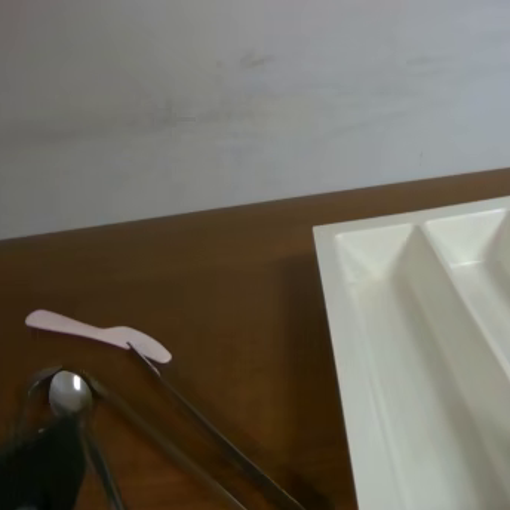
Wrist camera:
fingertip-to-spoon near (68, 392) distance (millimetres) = 307
